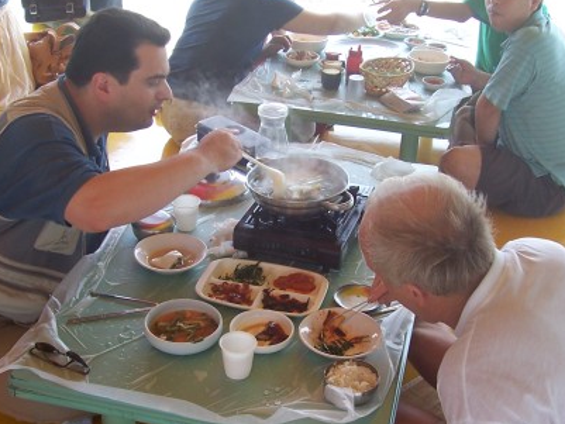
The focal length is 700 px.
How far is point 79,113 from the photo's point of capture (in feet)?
8.21

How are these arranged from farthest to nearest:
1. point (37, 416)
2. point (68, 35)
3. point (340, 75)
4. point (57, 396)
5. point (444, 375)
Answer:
point (68, 35) → point (340, 75) → point (37, 416) → point (57, 396) → point (444, 375)

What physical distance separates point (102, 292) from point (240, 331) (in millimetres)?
525

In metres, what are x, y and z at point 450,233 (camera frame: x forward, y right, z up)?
(1.63, 0.40, -0.05)

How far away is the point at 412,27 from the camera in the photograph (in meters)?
5.16

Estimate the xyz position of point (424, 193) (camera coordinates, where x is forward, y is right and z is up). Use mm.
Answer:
(1690, 346, 44)

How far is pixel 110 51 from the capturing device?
242 cm

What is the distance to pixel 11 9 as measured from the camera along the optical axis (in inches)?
208

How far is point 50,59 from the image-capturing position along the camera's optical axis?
5596 millimetres

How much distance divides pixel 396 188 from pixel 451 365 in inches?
18.2

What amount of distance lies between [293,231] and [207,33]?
2335 millimetres

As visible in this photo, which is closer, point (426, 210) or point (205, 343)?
point (426, 210)

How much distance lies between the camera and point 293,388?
196 centimetres

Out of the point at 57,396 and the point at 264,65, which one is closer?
the point at 57,396

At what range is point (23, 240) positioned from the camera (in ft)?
7.99

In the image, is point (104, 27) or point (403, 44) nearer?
point (104, 27)

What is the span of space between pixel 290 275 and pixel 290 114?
1.68 m

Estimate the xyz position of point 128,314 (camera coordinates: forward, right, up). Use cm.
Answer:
(223, -49, -33)

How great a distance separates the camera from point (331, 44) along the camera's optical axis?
4.83m

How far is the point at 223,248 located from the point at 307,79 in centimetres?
201

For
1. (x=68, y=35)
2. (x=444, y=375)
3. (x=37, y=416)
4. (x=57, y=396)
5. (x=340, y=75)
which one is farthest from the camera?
(x=68, y=35)

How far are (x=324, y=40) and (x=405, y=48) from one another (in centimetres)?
55

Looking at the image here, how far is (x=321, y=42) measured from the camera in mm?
4671
